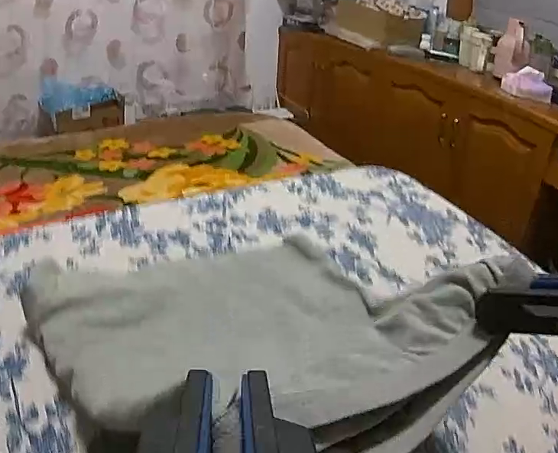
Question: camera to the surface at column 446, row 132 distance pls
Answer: About 63 inches

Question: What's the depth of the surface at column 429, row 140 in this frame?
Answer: About 66 inches

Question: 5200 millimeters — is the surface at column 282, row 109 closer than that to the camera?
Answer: Yes

